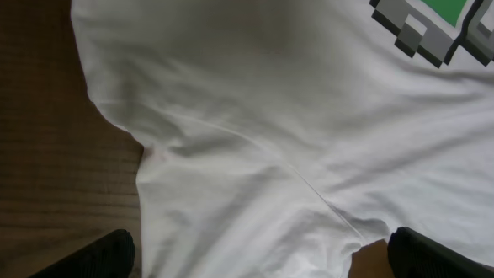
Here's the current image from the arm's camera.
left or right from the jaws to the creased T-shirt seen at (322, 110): right
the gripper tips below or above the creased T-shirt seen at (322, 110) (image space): below
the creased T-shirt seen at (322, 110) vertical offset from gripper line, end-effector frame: up: 0.4 inches
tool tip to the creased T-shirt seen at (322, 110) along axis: 4.5 inches
